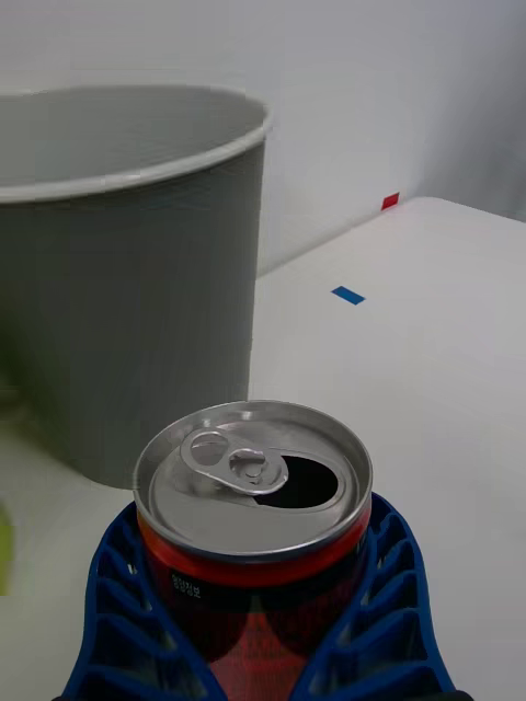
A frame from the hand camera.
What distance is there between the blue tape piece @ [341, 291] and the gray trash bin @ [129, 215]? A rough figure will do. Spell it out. thirty-seven centimetres
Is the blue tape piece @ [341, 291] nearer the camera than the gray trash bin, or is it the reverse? the gray trash bin
